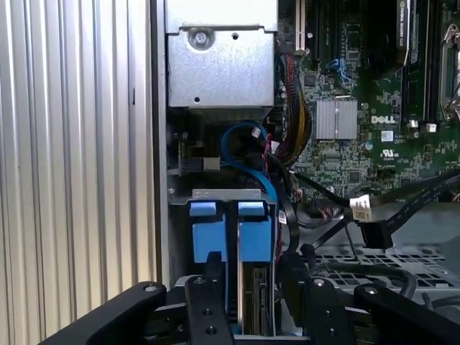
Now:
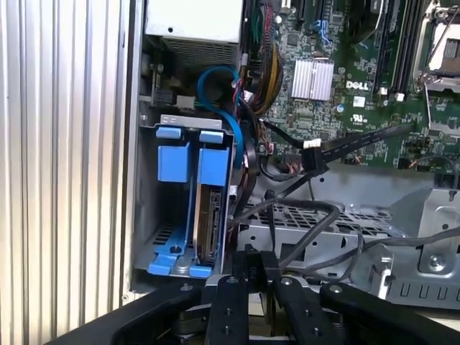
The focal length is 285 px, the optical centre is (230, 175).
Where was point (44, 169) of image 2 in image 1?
[59, 239]
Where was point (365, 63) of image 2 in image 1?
[388, 96]
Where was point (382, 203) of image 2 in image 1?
[426, 241]
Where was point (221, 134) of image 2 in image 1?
[261, 203]
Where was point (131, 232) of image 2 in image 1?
hidden
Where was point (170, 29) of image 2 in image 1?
[197, 99]
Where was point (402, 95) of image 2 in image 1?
[434, 125]
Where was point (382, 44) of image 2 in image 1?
[404, 75]
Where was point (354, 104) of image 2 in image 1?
[382, 139]
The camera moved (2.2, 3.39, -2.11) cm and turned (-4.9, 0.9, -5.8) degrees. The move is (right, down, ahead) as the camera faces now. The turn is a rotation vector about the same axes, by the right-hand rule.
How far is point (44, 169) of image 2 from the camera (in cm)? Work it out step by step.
In image 1: (59, 239)
Lens distortion: small
With the camera's turn undone = (59, 239) rotated by (4.9, -0.9, 5.8) degrees = (51, 197)
Shift in y = 197 - 169 = 28 px
Pixels from centre = 197 - 175 = 22 px
Depth = (focal length * move down - pixels from centre * move ahead) / shift = (285 * 3.39 - 22 * (-2.11)) / 28 = (966.15 - (-46.42)) / 28 = 1012.57 / 28 = 36.2 cm
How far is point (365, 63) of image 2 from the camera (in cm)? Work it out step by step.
In image 1: (388, 96)
Lens distortion: small
With the camera's turn undone = (388, 96) rotated by (4.9, -0.9, 5.8) degrees = (395, 87)
Shift in x = 395 - 365 = 30 px
Pixels from centre = 395 - 230 = 165 px
Depth = (focal length * move right - pixels from centre * move ahead) / shift = (285 * 2.2 - 165 * (-2.11)) / 30 = (627 - (-348.15)) / 30 = 975.15 / 30 = 32.5 cm
